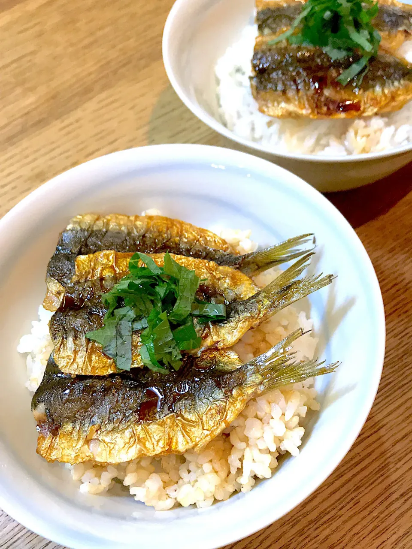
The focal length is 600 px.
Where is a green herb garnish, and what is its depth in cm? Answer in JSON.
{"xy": [154, 314], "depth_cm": 22.9}
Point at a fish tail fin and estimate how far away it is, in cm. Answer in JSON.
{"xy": [286, 366], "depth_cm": 22.1}
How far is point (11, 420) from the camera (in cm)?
24.1
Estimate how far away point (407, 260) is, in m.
0.295
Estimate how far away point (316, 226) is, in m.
0.249
